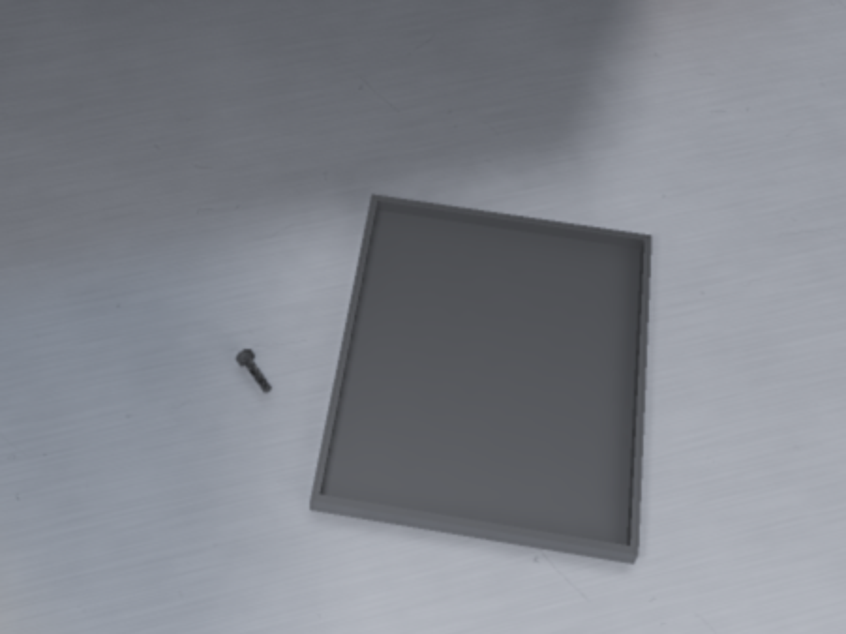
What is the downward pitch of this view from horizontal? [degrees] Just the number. 56
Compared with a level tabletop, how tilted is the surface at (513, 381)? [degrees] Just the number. 0
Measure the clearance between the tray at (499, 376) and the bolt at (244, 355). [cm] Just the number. 3.5
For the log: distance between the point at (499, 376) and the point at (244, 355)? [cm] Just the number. 15.2
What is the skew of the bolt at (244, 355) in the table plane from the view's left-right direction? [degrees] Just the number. 56
